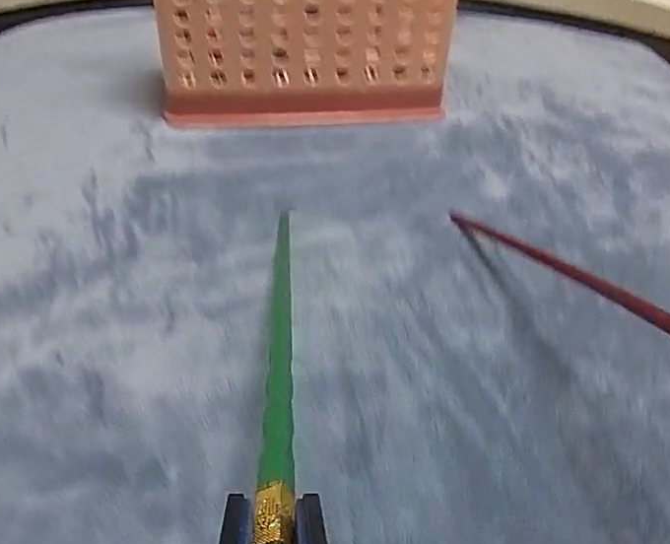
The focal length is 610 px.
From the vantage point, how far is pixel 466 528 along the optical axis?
196 mm

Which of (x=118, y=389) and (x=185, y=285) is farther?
(x=185, y=285)

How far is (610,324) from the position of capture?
26.9cm

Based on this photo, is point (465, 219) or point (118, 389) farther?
point (465, 219)

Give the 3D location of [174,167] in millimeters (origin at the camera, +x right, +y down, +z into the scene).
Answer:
(-90, -62, 336)

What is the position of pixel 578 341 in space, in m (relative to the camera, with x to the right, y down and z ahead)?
(0.112, 0.029, 0.261)

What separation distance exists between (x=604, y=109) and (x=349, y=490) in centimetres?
36.8

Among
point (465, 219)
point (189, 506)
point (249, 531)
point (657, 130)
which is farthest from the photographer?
point (657, 130)

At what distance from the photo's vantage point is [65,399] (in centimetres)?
21.8

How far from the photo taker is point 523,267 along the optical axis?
29.1 centimetres

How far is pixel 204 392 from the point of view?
22.8 cm

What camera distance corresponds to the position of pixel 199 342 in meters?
0.246

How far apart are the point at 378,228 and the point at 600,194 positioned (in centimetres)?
14.6

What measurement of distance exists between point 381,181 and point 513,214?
75mm

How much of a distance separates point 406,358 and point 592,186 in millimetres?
185

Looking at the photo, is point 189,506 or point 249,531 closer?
point 249,531

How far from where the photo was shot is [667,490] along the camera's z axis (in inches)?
8.24

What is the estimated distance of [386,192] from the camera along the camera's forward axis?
1.074ft

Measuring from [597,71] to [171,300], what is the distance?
43.3 cm

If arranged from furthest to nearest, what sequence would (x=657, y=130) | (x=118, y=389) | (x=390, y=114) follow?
(x=657, y=130)
(x=390, y=114)
(x=118, y=389)

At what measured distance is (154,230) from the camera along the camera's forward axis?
29.6 cm

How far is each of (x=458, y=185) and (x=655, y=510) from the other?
0.662ft

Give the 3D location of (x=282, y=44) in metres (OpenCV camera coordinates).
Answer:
(-0.029, -0.137, 0.346)
